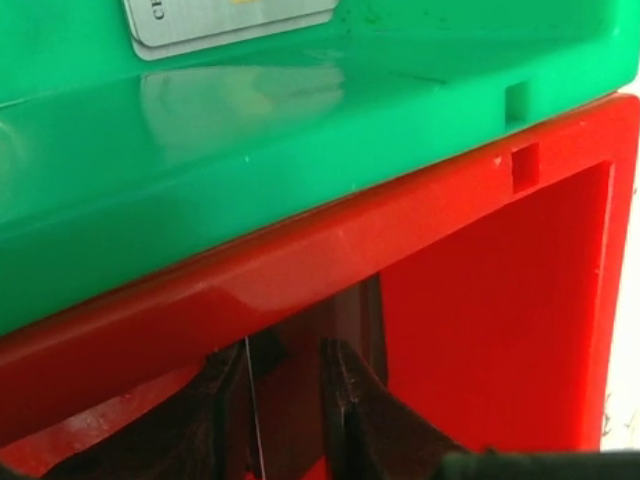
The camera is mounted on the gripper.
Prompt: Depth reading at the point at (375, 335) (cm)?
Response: 18.1

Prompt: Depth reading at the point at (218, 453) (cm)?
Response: 9.0

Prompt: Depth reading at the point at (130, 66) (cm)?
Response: 12.9

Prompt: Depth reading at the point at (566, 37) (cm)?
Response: 10.6

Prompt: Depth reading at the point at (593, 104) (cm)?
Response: 10.7

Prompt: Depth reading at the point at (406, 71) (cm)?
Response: 9.8

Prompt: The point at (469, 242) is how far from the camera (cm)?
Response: 14.2

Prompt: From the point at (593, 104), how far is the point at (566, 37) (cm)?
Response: 1.2

